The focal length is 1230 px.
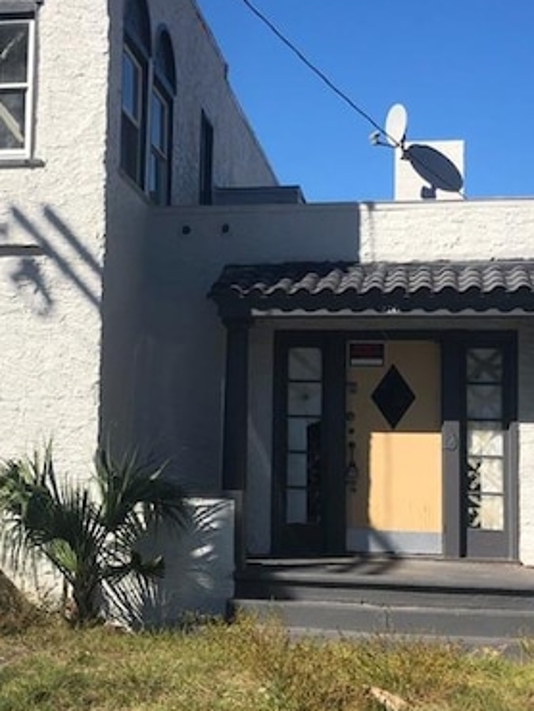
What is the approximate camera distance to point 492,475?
1220 centimetres

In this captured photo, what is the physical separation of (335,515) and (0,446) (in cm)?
341

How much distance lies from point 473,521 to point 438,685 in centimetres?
407

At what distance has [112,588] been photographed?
34.5 ft

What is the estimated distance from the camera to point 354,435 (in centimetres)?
1236

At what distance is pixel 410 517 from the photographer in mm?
12277

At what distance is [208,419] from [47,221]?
10.2 ft

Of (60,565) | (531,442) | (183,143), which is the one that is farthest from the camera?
(183,143)

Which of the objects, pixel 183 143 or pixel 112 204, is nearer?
pixel 112 204

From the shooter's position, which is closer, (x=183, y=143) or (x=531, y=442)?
(x=531, y=442)

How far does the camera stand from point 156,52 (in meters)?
13.1

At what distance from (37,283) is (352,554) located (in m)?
4.10

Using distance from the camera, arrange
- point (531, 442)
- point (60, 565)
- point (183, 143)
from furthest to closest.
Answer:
point (183, 143) > point (531, 442) > point (60, 565)

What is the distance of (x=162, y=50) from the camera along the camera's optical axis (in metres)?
13.5

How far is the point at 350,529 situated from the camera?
12.3 metres

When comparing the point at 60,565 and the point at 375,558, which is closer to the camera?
the point at 60,565

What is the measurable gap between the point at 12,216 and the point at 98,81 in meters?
1.45

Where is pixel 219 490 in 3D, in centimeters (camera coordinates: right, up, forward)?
(-46, -130, 1193)

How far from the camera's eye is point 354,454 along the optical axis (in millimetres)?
12357

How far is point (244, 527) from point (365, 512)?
1.44 meters

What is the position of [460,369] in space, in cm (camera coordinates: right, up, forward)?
(185, -13, 1217)

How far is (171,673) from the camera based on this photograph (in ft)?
27.1

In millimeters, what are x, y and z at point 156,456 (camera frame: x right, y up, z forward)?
(-1132, -1027, 12548)
